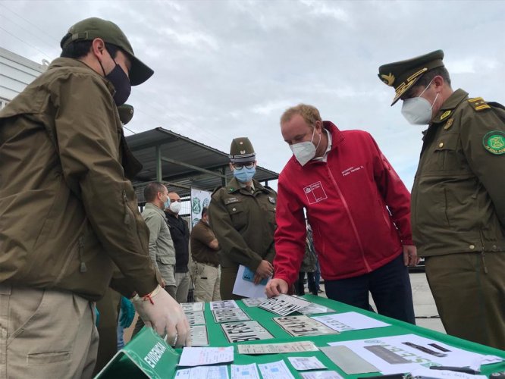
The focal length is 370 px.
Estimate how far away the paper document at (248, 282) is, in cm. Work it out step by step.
Opposite edges: (233, 286), (266, 295)
True span across the line of sight ≈ 26.7 cm
Apparent span = √((266 - 233)² + (295 - 286)²) = 34 px
Depth = focal length · true span / apparent span = 370 · 26.7 / 34 = 290.6 cm
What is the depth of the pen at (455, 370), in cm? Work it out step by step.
Opposite edges: (431, 366), (480, 372)
True span across the line of sight ≈ 12.0 cm
Apparent span = √((480 - 431)² + (372 - 366)²) = 49 px
Depth = focal length · true span / apparent span = 370 · 12.0 / 49 = 90.6 cm
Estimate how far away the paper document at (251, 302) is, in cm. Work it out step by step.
Opposite edges: (241, 300), (265, 299)
True span across the line of sight ≈ 14.3 cm
Apparent span = √((265 - 241)² + (300 - 299)²) = 24 px
Depth = focal length · true span / apparent span = 370 · 14.3 / 24 = 220.5 cm
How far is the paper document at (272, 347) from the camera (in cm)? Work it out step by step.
Opposite edges: (237, 350), (316, 346)
True span across the line of sight ≈ 25.5 cm
Apparent span = √((316 - 237)² + (350 - 346)²) = 79 px
Depth = focal length · true span / apparent span = 370 · 25.5 / 79 = 119.4 cm
